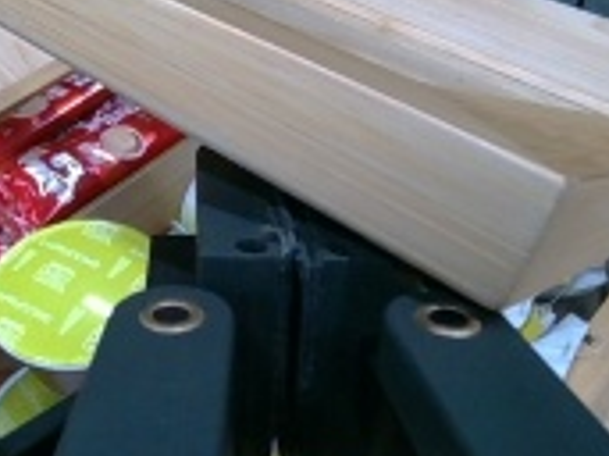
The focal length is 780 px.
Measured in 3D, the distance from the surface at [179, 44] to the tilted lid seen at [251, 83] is 1.1 centimeters.
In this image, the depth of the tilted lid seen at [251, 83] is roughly 8.6 centimeters.
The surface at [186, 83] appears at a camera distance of 9.1 centimeters.
